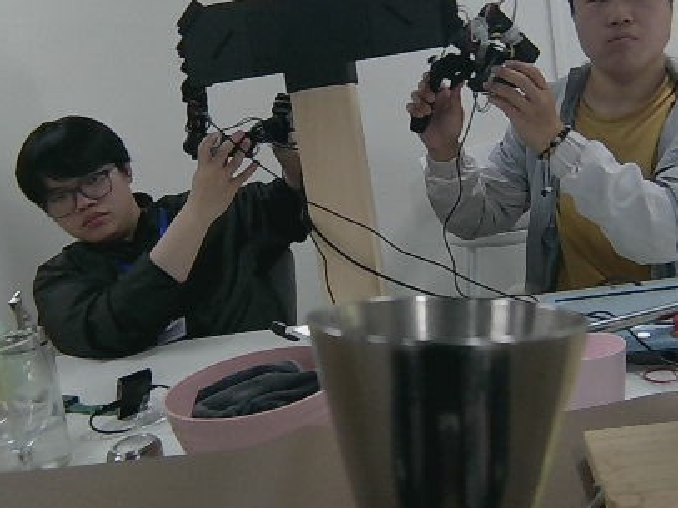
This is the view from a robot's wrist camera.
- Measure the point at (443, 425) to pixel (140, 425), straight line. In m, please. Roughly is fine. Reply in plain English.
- I get 0.9 metres.
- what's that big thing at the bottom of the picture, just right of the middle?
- it's a shiny metal cup.
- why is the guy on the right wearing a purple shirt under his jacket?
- it's actually yellow, not purple
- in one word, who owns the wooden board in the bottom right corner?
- unknown
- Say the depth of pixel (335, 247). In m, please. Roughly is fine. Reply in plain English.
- Maybe 1.2 metres.
